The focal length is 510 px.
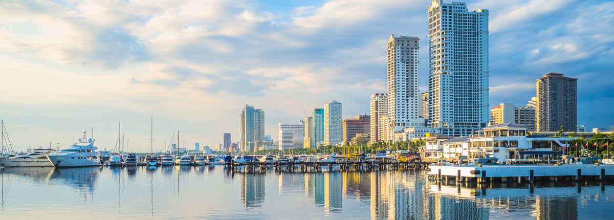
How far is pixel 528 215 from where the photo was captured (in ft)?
145

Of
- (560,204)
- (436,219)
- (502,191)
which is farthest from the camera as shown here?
(502,191)

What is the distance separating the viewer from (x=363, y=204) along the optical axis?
5306cm

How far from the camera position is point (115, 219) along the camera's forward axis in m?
43.8

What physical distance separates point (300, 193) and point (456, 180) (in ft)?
90.2

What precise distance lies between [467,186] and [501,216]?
2778 centimetres

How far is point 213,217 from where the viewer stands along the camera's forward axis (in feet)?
147

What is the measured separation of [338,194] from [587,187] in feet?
114

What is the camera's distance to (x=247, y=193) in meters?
65.4

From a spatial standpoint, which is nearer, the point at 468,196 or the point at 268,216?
the point at 268,216

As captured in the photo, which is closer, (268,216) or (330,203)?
(268,216)

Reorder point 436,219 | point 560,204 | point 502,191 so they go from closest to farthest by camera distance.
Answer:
point 436,219 < point 560,204 < point 502,191

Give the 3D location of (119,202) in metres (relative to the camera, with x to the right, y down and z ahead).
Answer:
(-20.32, 10.09, 55.91)

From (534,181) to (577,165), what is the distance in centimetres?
835

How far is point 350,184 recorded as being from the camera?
261 ft

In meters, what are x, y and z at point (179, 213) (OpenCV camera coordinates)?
(-11.77, 9.55, 47.44)

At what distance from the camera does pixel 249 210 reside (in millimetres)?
48906

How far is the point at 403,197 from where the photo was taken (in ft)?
193

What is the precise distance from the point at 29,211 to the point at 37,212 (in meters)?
1.27

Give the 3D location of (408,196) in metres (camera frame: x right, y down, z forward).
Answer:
(11.96, 10.16, 60.62)

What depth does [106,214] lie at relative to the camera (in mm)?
46562

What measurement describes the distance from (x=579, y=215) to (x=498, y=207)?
703 centimetres

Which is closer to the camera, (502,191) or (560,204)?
(560,204)
